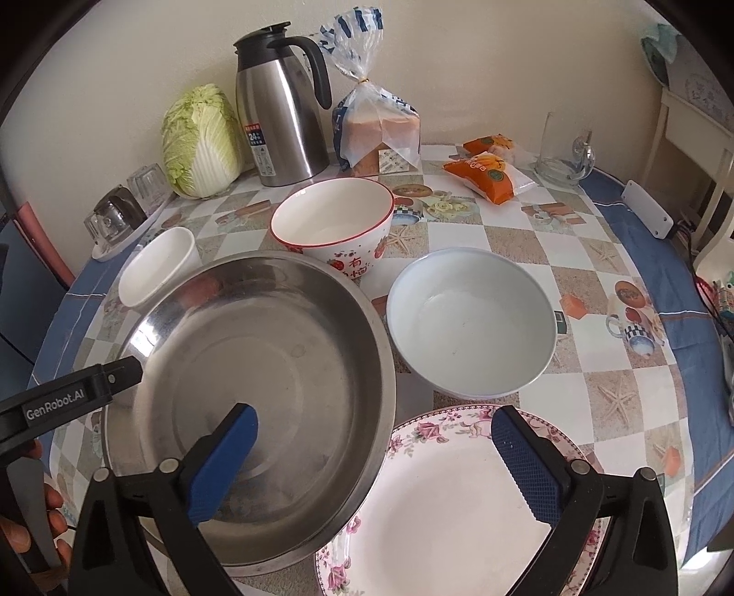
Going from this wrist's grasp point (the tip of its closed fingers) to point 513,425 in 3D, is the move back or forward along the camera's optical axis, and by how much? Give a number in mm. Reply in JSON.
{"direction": "back", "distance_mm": 41}

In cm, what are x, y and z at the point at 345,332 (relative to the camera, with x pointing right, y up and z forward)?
(-1.8, -0.6, 18.7)

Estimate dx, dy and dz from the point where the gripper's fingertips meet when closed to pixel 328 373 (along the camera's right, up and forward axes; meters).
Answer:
(-0.030, 0.003, 0.054)

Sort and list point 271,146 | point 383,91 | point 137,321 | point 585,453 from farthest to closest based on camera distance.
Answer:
point 271,146 → point 383,91 → point 137,321 → point 585,453

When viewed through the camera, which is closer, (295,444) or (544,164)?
(295,444)

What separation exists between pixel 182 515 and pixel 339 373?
139 mm

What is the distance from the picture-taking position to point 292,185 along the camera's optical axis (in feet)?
1.300

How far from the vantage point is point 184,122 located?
0.273 metres

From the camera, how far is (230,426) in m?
0.087

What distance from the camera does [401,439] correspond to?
16.0 centimetres

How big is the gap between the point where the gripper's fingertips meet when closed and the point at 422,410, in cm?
7.4

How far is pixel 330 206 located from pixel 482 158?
0.717 feet

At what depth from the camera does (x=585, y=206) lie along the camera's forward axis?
0.314 metres

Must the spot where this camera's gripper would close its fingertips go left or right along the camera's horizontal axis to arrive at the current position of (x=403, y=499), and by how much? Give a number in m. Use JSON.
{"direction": "right", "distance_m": 0.019}

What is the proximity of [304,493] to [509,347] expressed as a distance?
0.166 m

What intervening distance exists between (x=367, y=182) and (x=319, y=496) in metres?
0.268

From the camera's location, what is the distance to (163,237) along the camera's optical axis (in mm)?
264

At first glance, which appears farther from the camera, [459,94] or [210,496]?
[459,94]

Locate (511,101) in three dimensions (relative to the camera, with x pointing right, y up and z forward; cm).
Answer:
(25.3, 40.3, 34.4)

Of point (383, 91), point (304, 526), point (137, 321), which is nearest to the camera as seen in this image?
point (304, 526)

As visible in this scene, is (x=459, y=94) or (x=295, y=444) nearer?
(x=295, y=444)

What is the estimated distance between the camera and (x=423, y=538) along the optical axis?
136 millimetres

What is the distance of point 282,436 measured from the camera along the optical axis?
0.162 metres

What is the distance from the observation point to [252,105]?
0.292 metres

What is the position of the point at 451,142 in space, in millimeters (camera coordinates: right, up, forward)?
(149, 341, 438)

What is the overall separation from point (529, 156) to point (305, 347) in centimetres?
46.7

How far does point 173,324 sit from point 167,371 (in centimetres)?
4.2
